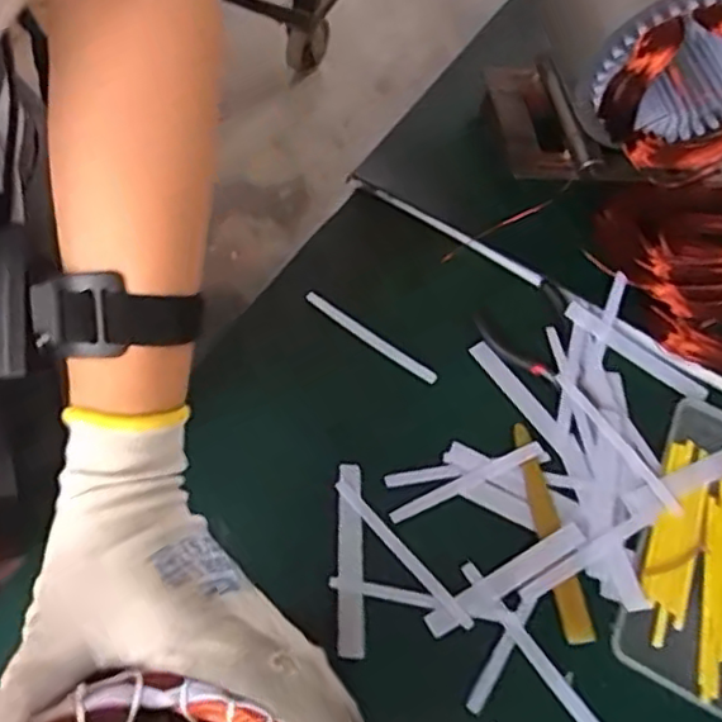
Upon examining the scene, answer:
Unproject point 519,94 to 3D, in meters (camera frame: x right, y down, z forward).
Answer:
(0.139, -0.239, 0.656)

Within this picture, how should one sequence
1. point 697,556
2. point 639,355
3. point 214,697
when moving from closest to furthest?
point 214,697, point 697,556, point 639,355

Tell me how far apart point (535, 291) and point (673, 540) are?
18.8 centimetres

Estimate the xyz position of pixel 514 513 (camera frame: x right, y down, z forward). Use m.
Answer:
(0.094, 0.090, 0.511)

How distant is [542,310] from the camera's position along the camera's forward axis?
1.901 feet

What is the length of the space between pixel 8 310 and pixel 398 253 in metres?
0.330

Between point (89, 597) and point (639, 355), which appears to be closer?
point (89, 597)

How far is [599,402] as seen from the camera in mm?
552

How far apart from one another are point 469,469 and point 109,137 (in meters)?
0.323

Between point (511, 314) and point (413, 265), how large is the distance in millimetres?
81

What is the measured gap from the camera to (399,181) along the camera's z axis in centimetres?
62.2

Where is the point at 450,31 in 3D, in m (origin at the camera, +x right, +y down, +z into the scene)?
(0.235, -0.884, 1.934)

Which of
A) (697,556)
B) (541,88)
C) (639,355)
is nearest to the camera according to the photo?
(697,556)

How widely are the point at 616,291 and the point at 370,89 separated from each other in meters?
1.501

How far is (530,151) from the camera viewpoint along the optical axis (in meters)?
0.610

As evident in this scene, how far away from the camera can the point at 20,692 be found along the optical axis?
284 millimetres

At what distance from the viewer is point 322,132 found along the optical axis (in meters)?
1.724

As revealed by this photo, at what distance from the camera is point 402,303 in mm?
570

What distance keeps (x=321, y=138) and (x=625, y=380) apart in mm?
1300

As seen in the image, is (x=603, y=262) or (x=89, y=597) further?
(x=603, y=262)

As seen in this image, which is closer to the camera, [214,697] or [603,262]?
[214,697]

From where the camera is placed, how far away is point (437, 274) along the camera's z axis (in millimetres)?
590

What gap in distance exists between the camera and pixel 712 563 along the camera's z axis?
0.509 m
